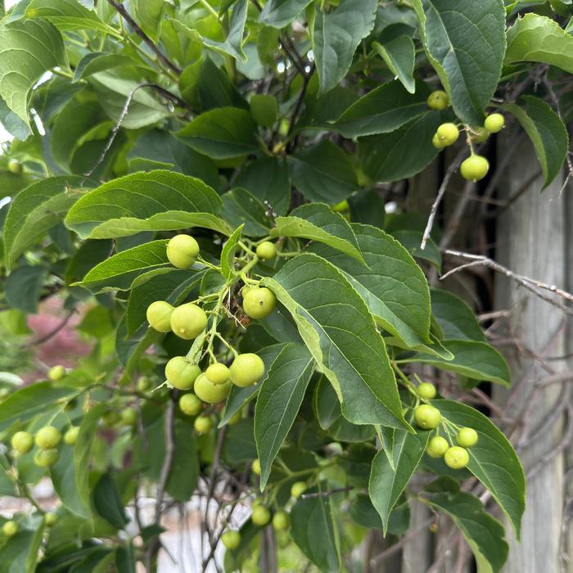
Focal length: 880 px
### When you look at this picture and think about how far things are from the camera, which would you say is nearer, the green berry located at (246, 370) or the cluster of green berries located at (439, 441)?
the green berry

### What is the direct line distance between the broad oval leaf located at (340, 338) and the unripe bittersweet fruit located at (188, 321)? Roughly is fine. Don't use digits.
three centimetres

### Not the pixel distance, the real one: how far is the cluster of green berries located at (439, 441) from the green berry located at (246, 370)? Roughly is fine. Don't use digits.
six centimetres

